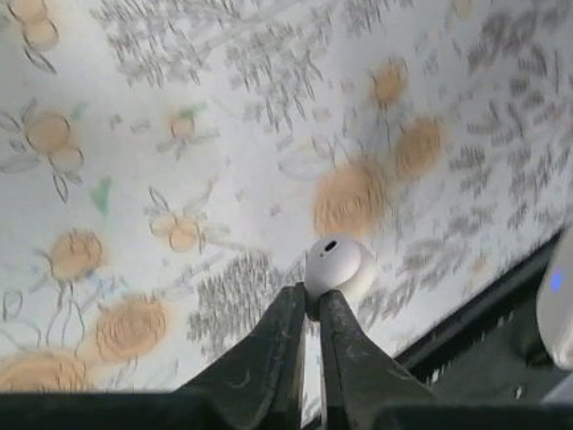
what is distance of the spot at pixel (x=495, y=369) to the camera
Roughly 37.6 cm from the viewpoint.

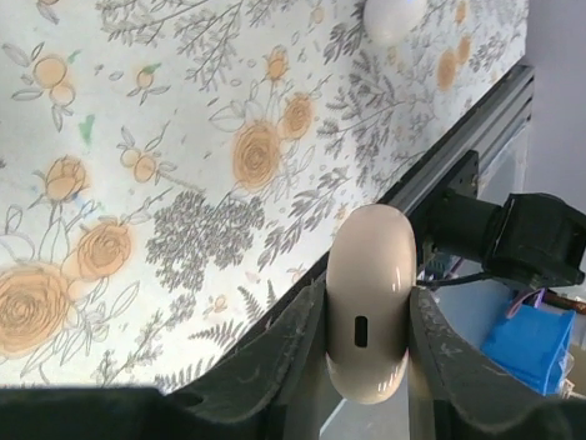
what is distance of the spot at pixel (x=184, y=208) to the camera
Roughly 29.6 cm from the viewpoint.

